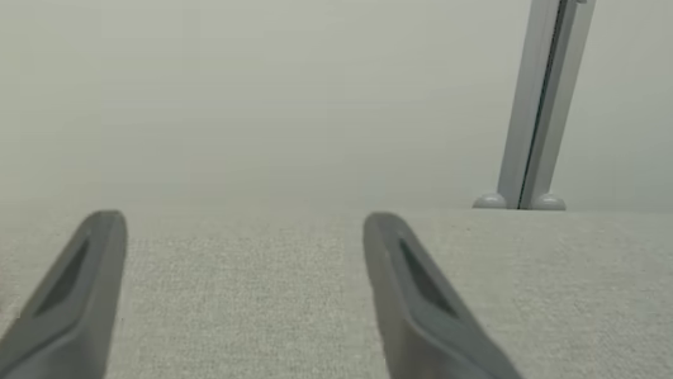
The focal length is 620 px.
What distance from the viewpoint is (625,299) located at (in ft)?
1.184

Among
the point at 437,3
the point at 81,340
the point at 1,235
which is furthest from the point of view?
the point at 437,3

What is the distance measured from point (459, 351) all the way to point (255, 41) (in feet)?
2.107

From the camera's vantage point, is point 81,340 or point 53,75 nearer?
point 81,340

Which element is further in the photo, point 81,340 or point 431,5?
point 431,5

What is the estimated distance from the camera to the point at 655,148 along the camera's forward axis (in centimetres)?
77.2

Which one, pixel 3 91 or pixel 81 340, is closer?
pixel 81 340

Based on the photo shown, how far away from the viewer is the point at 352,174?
2.502 ft

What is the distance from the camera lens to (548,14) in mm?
697

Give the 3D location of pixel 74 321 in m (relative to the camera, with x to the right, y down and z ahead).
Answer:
(-0.033, 0.017, 0.074)

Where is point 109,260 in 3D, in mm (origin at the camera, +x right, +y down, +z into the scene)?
(-33, 10, 87)

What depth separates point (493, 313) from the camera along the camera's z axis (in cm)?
34.1

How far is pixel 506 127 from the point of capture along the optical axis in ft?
2.455

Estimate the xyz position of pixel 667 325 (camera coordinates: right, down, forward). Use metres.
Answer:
(0.171, 0.071, 0.340)

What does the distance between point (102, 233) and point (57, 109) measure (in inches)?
27.11

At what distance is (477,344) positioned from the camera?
0.265ft

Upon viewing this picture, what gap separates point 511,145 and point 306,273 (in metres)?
0.463

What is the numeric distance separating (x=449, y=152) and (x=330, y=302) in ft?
1.471

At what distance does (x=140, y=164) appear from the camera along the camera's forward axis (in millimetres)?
741

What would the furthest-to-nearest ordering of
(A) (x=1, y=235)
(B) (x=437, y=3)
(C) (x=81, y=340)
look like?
(B) (x=437, y=3)
(A) (x=1, y=235)
(C) (x=81, y=340)

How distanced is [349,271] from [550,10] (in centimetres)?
46.1

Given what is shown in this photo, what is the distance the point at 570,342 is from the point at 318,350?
126 millimetres

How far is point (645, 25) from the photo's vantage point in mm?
706
